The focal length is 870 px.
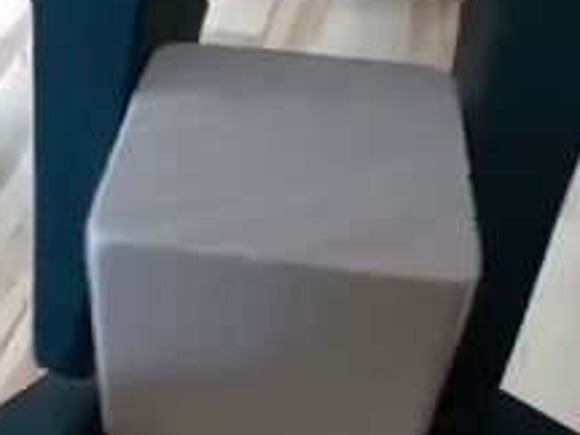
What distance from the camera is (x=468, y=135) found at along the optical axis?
0.08 meters

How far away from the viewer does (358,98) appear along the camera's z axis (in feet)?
0.26

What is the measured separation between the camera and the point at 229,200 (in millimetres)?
69

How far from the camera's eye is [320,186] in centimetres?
7.1

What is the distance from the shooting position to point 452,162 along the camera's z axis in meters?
0.07

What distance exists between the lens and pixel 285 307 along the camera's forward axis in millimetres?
69

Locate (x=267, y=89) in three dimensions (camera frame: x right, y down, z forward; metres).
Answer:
(-0.002, -0.011, 0.079)

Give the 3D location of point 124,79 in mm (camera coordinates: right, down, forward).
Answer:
(-16, -13, 82)

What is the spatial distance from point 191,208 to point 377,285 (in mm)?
16

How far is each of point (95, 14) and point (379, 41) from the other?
0.41m

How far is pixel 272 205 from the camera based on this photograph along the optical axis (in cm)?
6.9

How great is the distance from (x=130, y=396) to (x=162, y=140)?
0.02 m

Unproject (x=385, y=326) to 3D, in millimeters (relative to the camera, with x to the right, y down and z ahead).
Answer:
(7, 8, 69)

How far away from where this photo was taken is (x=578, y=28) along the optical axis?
73 millimetres

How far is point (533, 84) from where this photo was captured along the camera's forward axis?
0.07m
